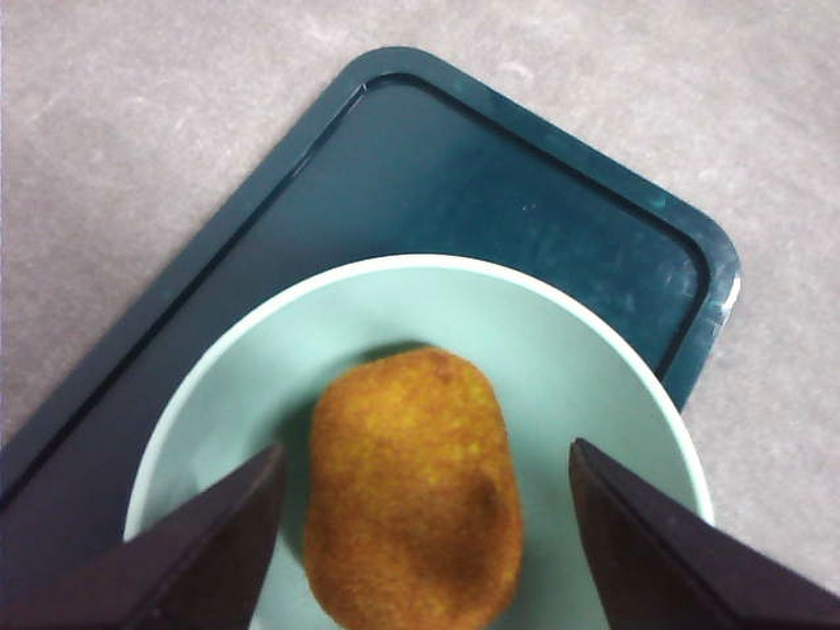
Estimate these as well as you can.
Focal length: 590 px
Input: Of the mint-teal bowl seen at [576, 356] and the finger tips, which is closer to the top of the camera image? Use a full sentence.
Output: The mint-teal bowl seen at [576, 356] is nearer the top of the camera image than the finger tips.
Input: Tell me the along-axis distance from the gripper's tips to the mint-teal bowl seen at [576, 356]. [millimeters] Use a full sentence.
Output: For the fingertips to be even with the mint-teal bowl seen at [576, 356], the arm must advance 31 mm.
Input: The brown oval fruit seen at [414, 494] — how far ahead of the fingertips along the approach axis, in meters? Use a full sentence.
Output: In the gripper's forward direction, the gap from the tips to the brown oval fruit seen at [414, 494] measures 0.007 m.
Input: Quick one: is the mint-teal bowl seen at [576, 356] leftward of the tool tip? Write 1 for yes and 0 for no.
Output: 0
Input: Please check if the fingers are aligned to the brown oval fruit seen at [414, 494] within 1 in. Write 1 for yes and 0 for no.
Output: 1
